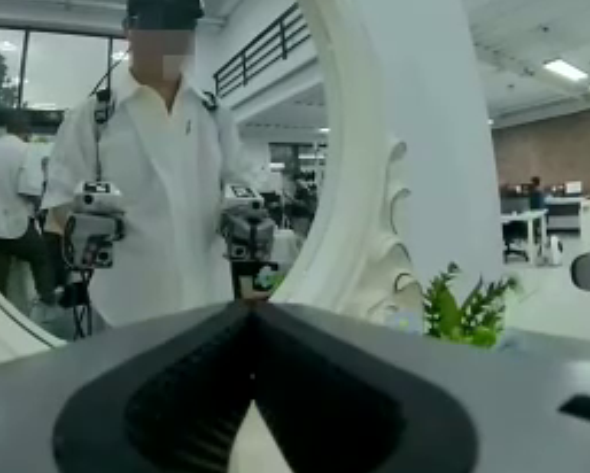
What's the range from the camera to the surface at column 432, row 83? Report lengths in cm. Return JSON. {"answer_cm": 55.0}
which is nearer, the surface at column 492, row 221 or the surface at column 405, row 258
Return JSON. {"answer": "surface at column 405, row 258"}
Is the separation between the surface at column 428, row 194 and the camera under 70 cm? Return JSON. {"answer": true}
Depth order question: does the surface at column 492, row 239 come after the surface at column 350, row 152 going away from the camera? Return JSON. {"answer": true}
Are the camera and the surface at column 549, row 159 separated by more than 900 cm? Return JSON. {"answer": false}
